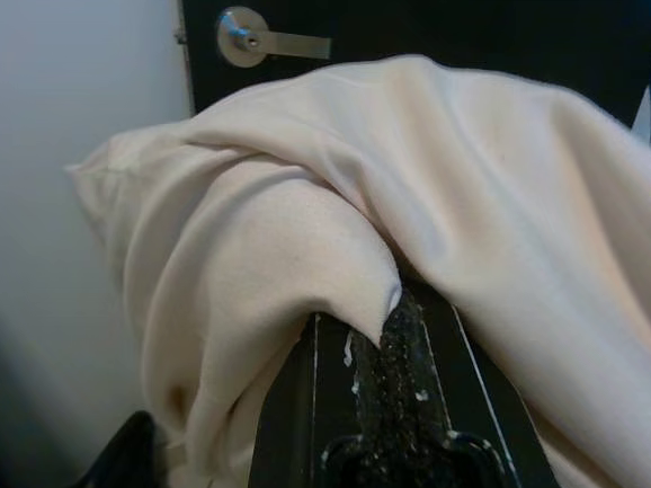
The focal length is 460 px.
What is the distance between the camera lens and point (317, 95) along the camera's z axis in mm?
138

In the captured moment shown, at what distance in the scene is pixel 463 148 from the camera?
107 millimetres

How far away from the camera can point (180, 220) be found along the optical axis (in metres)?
0.130

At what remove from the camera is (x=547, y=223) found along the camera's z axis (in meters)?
0.099

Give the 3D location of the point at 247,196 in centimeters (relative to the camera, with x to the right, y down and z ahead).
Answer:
(-1.8, -1.1, 10.4)

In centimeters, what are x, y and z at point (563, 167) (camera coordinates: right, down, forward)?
(5.8, -1.9, 11.0)

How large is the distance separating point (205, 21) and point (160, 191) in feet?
1.652

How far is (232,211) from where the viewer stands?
104mm

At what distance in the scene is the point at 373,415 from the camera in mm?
62

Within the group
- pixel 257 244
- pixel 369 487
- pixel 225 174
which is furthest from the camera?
pixel 225 174

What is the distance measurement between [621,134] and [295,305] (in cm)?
8.6

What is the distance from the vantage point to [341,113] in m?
0.126

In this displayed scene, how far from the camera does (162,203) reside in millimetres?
131

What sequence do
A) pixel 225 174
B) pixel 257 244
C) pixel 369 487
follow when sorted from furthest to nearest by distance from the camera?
pixel 225 174
pixel 257 244
pixel 369 487

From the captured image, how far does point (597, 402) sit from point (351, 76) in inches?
4.68

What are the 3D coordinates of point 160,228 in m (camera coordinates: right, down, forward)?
(-0.049, -0.005, 0.134)

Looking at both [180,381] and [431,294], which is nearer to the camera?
[431,294]

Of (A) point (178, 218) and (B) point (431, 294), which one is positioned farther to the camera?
(A) point (178, 218)

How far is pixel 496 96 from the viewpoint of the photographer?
0.130 meters

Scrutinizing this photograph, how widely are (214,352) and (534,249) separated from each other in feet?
0.224

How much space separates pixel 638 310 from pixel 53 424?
3.430 feet

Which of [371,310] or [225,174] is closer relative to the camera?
[371,310]
